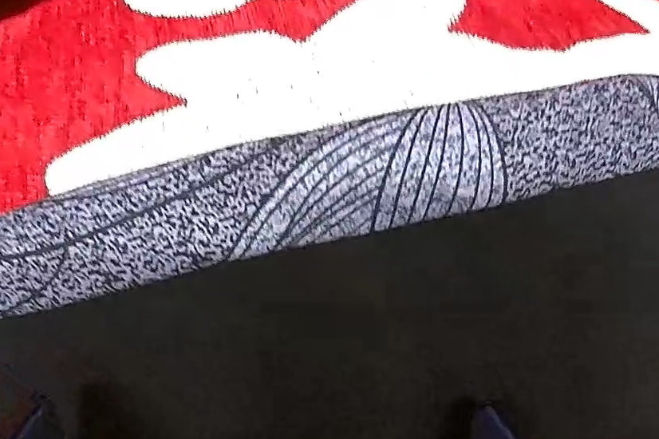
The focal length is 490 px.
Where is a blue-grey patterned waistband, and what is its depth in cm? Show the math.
Pixel: (457, 158)
Endpoints: (232, 148), (257, 255)
Size in pixels = sqrt((257 - 232)^2 + (255 - 148)^2) = 110 px
Real size: about 2.8 cm
Distance = focal length * real size / size in pixels = 490 * 2.8 / 110 = 12.5 cm
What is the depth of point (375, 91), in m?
0.154
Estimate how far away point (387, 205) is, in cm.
12.0
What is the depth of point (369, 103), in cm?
15.4
